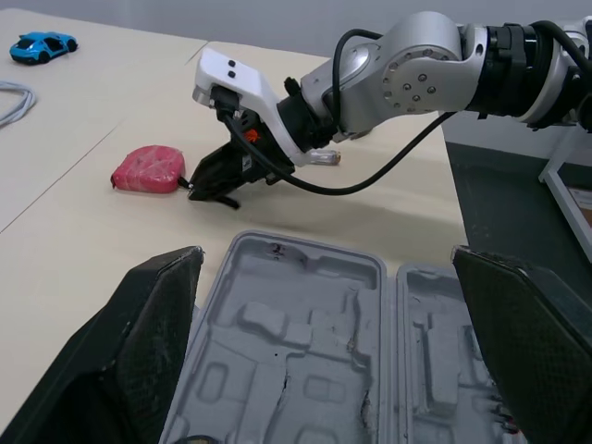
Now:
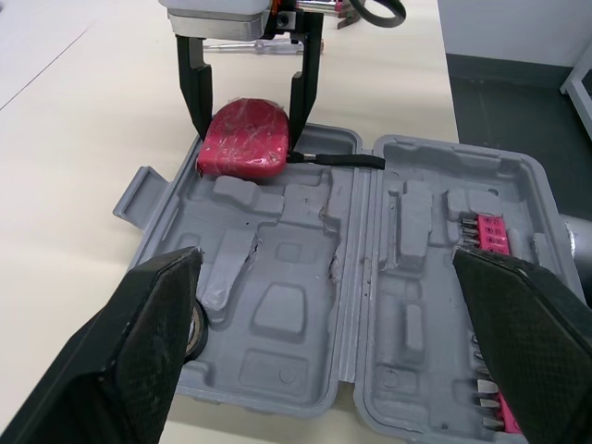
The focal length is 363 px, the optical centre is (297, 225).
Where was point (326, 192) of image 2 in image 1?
[353, 322]
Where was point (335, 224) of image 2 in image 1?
[364, 360]
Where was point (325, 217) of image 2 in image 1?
[353, 351]
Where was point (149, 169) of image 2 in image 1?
hidden
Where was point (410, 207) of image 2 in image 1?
[437, 344]
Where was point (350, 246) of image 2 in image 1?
[382, 389]
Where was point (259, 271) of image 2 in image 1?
[290, 413]
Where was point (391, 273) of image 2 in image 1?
[423, 418]
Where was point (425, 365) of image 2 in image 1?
out of view
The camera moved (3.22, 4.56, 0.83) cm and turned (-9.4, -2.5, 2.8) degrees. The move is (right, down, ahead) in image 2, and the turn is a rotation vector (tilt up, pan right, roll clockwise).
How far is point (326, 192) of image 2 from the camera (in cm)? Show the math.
Match in image 1: (353, 322)
Lens distortion: small
Without the rotation = (353, 322) rotated by (9.4, 2.5, -2.8) degrees = (371, 258)
Disparity in y = 258 - 192 = 66 px
Pixels from centre = 258 - 225 = 33 px
Depth = (focal length × move down - pixels from centre × move ahead) / disparity = (363 × 4.56 - 33 × 0.83) / 66 = (1655.28 - 27.39) / 66 = 1627.89 / 66 = 24.7 cm
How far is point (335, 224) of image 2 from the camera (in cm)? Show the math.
Match in image 1: (364, 360)
Lens distortion: small
Without the rotation = (364, 360) rotated by (9.4, 2.5, -2.8) degrees = (382, 293)
Disparity in y = 293 - 224 = 69 px
Pixels from centre = 293 - 225 = 68 px
Depth = (focal length × move down - pixels from centre × move ahead) / disparity = (363 × 4.56 - 68 × 0.83) / 69 = (1655.28 - 56.44) / 69 = 1598.84 / 69 = 23.2 cm
